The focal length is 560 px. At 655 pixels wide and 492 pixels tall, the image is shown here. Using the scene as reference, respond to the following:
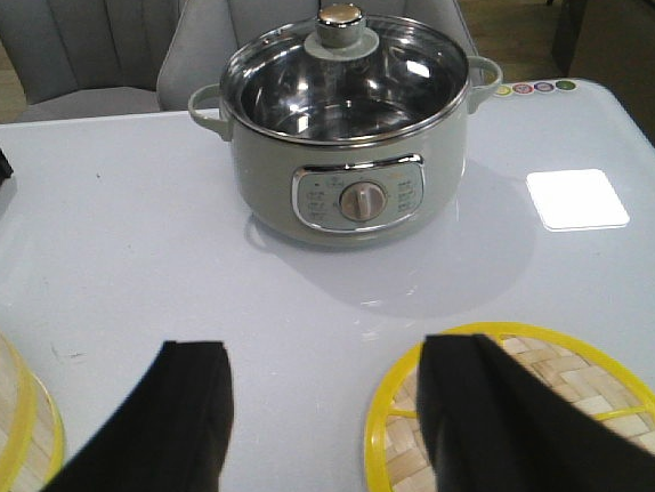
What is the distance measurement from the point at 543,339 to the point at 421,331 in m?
0.098

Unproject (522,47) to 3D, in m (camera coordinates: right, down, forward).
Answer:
(0.836, -0.855, 2.432)

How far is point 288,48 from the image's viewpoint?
1.855ft

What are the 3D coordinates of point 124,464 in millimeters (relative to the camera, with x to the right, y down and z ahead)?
(-27, 29, 77)

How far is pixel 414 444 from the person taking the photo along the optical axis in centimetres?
40.2

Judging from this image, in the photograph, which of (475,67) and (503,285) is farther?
(475,67)

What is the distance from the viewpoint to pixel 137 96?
136.6cm

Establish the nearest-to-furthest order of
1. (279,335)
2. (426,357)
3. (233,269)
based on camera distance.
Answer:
1. (426,357)
2. (279,335)
3. (233,269)

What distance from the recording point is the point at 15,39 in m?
1.282

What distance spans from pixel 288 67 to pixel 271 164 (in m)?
0.117

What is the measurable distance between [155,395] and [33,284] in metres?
0.539

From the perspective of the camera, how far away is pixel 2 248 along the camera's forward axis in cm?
60.1

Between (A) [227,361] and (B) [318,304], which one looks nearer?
(A) [227,361]

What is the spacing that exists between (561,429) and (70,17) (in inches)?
58.23

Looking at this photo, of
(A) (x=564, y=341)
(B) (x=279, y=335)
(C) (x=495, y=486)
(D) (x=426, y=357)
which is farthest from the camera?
(B) (x=279, y=335)

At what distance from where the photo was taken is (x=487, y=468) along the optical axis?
0.079 m

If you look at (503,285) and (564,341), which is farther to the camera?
(503,285)

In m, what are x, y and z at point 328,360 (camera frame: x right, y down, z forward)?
(0.000, 0.097, 0.483)

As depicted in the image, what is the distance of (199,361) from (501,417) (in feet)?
0.171

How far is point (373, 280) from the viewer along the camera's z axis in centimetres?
54.2

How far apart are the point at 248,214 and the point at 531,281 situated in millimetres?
298

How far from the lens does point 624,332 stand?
19.27 inches

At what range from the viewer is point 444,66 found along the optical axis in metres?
0.543
